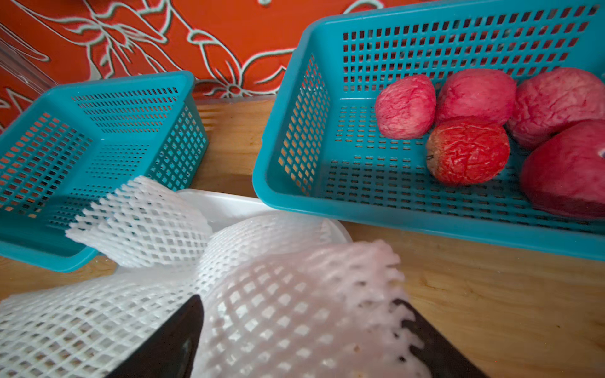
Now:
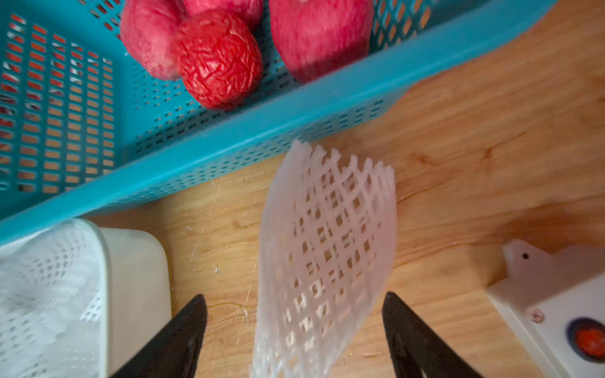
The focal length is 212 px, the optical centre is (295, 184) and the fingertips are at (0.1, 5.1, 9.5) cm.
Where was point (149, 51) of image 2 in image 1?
[405, 118]
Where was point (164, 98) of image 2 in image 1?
[368, 146]
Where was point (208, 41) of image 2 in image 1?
[490, 143]
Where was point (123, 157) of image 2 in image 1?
[321, 171]
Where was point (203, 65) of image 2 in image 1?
[475, 155]
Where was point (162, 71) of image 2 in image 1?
[399, 133]
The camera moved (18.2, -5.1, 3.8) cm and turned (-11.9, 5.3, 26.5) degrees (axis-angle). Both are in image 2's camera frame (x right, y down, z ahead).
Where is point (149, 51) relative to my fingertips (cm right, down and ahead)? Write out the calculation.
In image 1: (405, 118)
Lens distortion: small
Corrected for the turn = (405, 118) rotated by (11.9, -5.3, -26.5) degrees = (339, 28)
Disparity in x = 339 - 149 = 190 px
Pixels from centre = 339 - 295 = 44 px
Depth = (focal length * move right - pixels from centre * move ahead) / disparity = (212 * 18.2 - 44 * 3.8) / 190 = (3858.4 - 167.2) / 190 = 3691.2 / 190 = 19.4 cm
Right of the camera ~ -13.4 cm
Down from the camera ~ -11.4 cm
From the fingertips = (right, down, depth) - fingertips = (-13.4, -11.4, 19.4) - (0.1, 5.1, 9.5) = (-13.5, -16.5, 9.9) cm
Is that point where the fingertips would close? no
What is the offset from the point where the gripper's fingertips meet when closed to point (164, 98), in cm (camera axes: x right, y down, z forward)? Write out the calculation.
In image 1: (368, 146)
Lens distortion: small
Corrected for the turn = (368, 146) rotated by (11.9, -5.3, -26.5) degrees = (316, 75)
Disparity in x = 316 - 164 = 152 px
Pixels from centre = 316 - 295 = 21 px
Depth = (focal length * move right - pixels from centre * move ahead) / disparity = (212 * 18.2 - 21 * 3.8) / 152 = (3858.4 - 79.8) / 152 = 3778.6 / 152 = 24.9 cm
Right of the camera ~ -15.4 cm
Down from the camera ~ -9.4 cm
From the fingertips = (right, down, depth) - fingertips = (-15.4, -9.4, 24.9) - (0.1, 5.1, 9.5) = (-15.5, -14.5, 15.4) cm
Is that point where the fingertips would close? no
